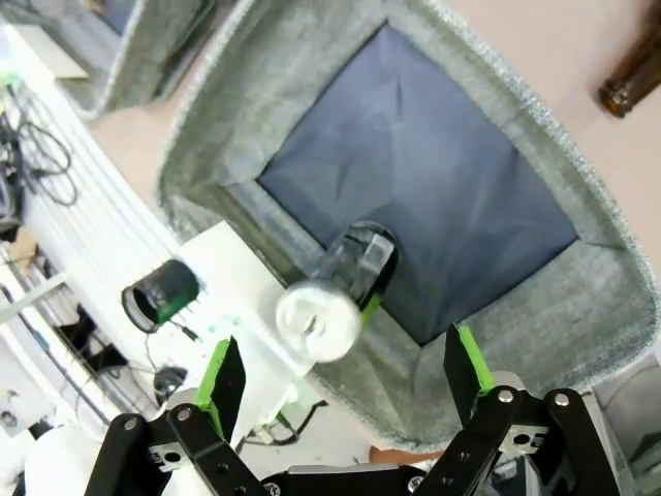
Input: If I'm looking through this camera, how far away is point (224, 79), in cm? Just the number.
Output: 20.8
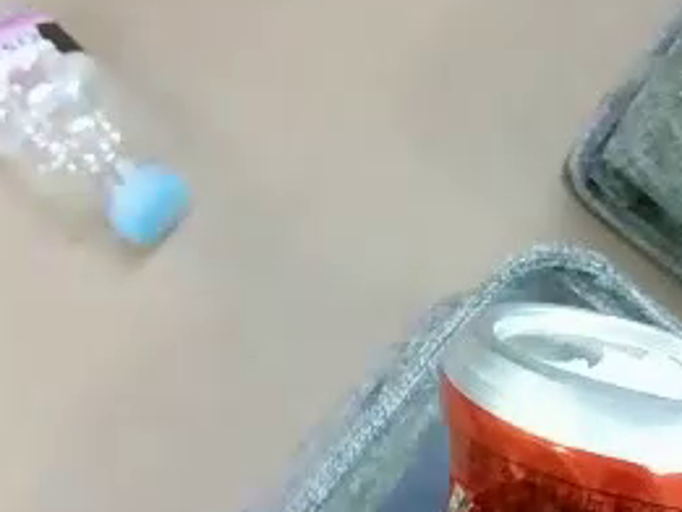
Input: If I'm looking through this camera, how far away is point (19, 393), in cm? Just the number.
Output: 38.0
